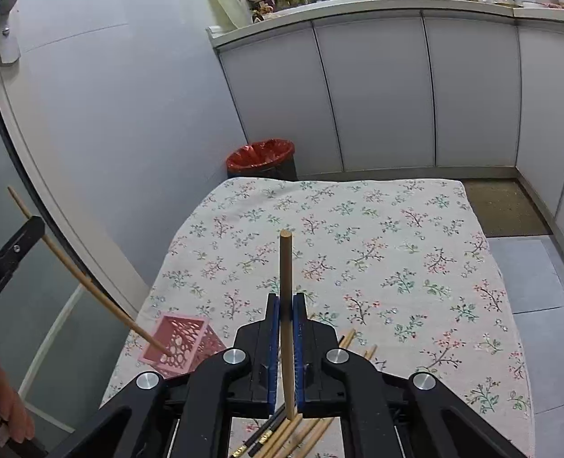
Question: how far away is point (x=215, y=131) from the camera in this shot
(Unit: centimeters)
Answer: 96.8 centimeters.

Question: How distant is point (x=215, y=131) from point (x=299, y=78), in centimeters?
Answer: 37.6 centimeters.

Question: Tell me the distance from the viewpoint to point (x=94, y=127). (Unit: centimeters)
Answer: 50.1 centimeters.

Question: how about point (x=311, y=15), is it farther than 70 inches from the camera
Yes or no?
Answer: No.

